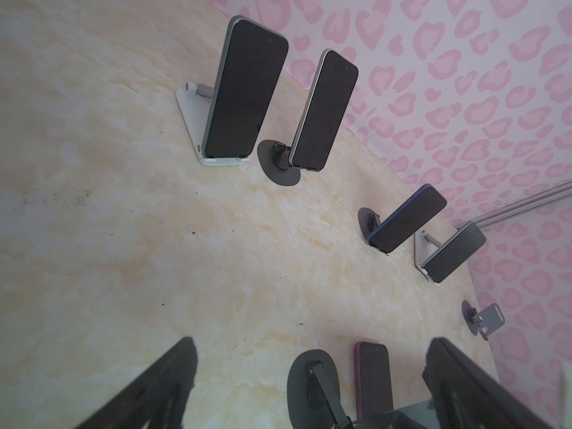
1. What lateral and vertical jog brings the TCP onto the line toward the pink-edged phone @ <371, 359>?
Right by 0.093 m, down by 0.253 m.
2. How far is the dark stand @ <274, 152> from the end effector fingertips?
0.348 m.
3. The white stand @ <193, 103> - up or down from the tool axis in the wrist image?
Up.
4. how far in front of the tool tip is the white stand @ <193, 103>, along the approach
0.297 m.
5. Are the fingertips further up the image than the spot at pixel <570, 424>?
Yes.
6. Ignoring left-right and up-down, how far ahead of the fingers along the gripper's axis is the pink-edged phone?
0.166 m.
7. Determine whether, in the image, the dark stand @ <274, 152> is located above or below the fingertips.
Above.
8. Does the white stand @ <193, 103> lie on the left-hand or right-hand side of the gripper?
Left.
